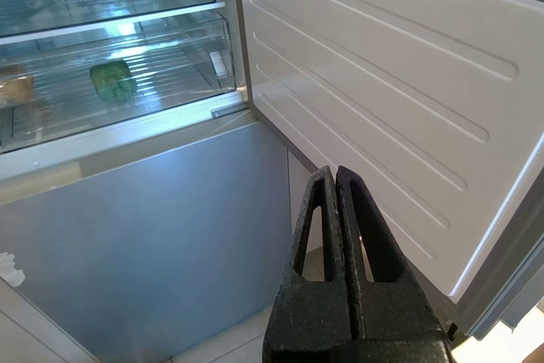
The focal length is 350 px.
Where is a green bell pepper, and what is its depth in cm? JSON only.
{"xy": [113, 81], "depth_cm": 62.7}
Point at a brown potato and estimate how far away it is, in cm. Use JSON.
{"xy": [13, 87], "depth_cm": 55.9}
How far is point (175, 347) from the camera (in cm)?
112.1
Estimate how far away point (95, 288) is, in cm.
79.1
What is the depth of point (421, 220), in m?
0.391
